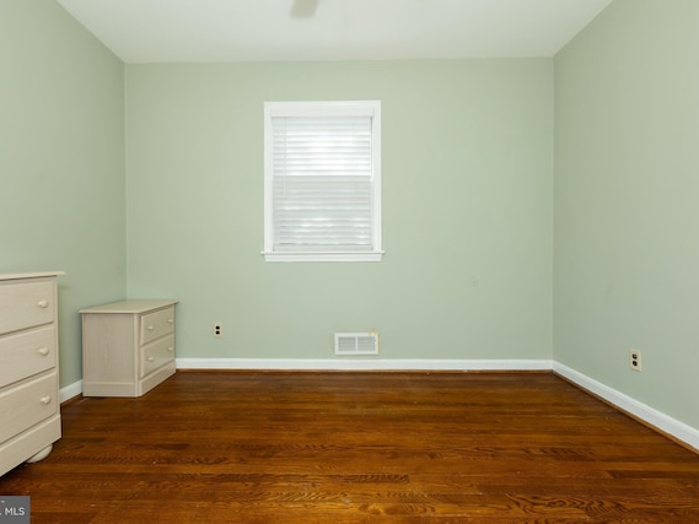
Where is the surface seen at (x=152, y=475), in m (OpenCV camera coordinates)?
(-0.87, 0.95, 1.54)

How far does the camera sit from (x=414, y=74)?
2.98m

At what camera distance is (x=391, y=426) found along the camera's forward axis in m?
2.03

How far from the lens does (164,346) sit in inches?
107

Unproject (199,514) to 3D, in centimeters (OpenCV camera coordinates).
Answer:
(-57, 95, 131)

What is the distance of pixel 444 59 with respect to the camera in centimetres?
298

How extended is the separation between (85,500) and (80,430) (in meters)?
0.73

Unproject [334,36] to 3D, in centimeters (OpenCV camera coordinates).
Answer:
(-11, -170, 265)

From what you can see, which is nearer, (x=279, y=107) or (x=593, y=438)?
(x=593, y=438)

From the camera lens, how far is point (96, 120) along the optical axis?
2627 millimetres

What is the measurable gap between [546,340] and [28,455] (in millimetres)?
3439

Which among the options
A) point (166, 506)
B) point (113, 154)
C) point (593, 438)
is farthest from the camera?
point (113, 154)

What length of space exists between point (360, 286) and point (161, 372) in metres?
1.70

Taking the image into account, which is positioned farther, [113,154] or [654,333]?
[113,154]

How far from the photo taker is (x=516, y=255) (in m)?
3.02

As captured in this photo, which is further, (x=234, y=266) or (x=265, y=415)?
(x=234, y=266)

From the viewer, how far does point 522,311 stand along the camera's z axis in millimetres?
3030

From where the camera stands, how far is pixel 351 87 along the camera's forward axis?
297 cm

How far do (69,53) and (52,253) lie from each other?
4.53 ft

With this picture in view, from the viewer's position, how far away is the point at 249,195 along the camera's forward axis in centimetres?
297

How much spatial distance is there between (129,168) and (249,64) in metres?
1.35

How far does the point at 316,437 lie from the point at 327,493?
45cm

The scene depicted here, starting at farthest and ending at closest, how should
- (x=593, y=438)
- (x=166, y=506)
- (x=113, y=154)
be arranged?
(x=113, y=154) > (x=593, y=438) > (x=166, y=506)
